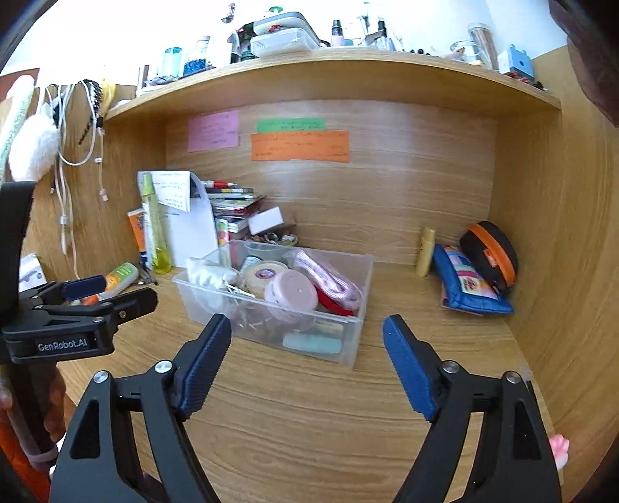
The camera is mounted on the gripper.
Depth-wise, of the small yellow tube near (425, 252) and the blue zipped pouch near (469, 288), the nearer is the blue zipped pouch.
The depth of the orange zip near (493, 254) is 0.295 m.
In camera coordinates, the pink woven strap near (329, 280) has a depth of 0.305 m.
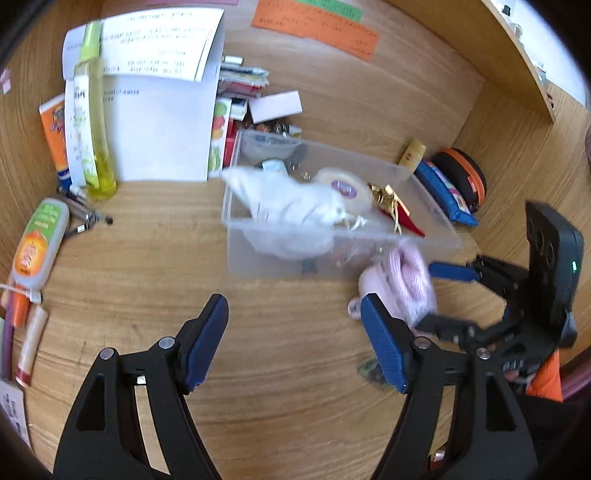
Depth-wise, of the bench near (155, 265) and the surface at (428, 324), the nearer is the surface at (428, 324).
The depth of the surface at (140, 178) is 0.250 m.
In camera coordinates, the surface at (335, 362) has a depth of 0.173 m.
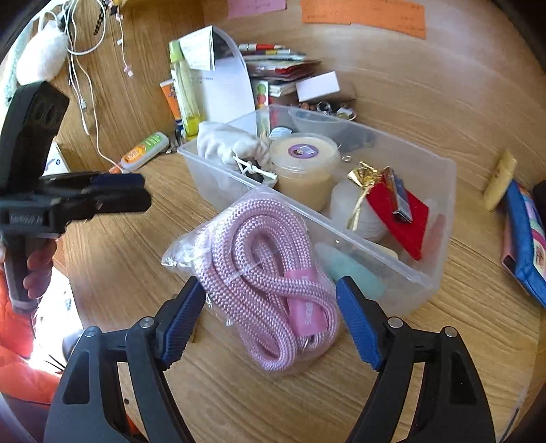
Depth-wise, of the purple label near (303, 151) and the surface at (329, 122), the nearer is the purple label near (303, 151).
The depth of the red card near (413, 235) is 0.147 m.
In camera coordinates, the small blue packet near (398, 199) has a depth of 0.148 m.
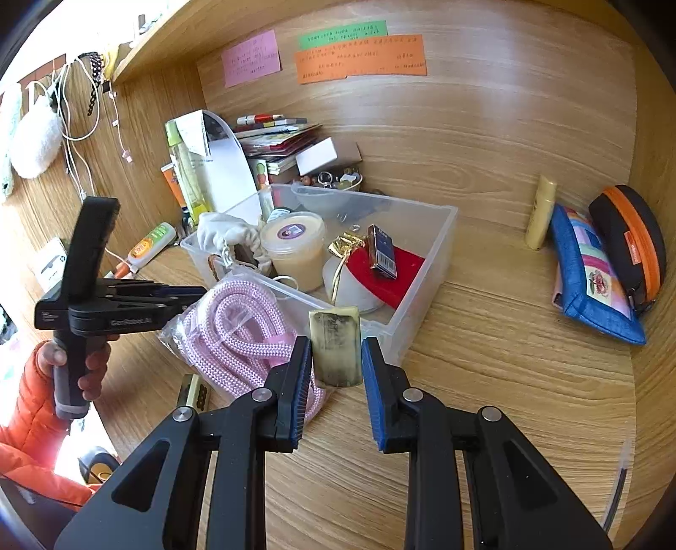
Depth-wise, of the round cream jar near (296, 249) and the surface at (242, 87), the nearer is the round cream jar near (296, 249).
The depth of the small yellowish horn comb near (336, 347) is 0.114 m.
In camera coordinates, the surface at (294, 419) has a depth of 0.072 m.
